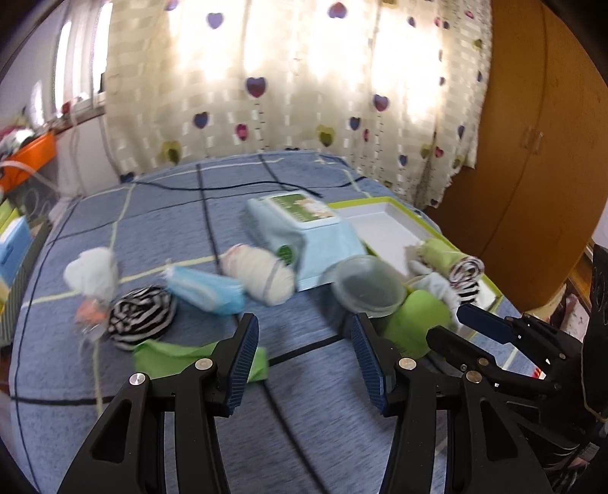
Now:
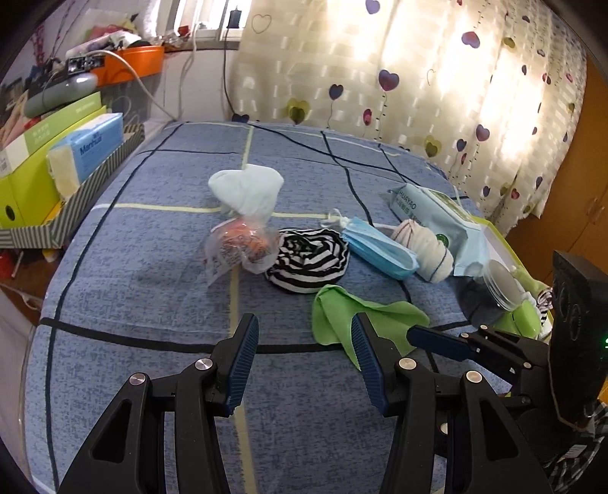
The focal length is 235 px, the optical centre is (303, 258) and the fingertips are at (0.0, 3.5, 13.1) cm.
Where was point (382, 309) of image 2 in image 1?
[192, 354]
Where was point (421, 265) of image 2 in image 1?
[251, 292]
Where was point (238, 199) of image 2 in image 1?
[79, 286]
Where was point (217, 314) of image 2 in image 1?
[87, 376]
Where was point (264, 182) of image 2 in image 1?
[94, 264]
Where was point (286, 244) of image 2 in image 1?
[121, 310]
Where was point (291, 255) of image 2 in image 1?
[124, 318]
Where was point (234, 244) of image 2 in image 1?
[81, 322]
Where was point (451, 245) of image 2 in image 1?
[297, 255]
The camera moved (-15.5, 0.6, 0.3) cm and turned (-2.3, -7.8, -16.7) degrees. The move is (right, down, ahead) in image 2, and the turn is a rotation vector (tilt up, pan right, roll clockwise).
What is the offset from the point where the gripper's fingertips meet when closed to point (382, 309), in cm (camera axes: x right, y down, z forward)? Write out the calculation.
Same point in image 1: (192, 354)
Lens distortion: too large to triangulate
Depth ≈ 18.9 cm
Right of the camera ≈ 6.7 cm
Down from the camera ≈ 4.4 cm
Offset = (right, down, depth) - fingertips = (6.7, 4.4, 18.9) - (0.0, 3.5, 13.1) = (6.7, 0.9, 5.8) cm
Would closing now pinch that exact spot? no
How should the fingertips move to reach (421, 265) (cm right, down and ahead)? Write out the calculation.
Same point in image 1: (251, 292)
Lens distortion: too large to triangulate
Depth ≈ 23.2 cm
Right of the camera ≈ 12.8 cm
Down from the camera ≈ 0.7 cm
Offset = (right, down, depth) - fingertips = (12.8, 0.7, 23.2) - (0.0, 3.5, 13.1) = (12.8, -2.8, 10.1) cm
Would closing now pinch that exact spot? no
